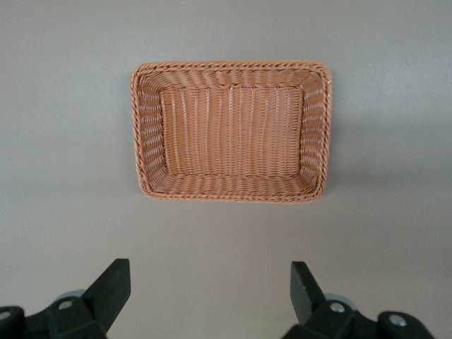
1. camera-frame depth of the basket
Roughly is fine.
~53 cm
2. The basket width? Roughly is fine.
~24 cm
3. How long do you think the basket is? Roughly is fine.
~34 cm
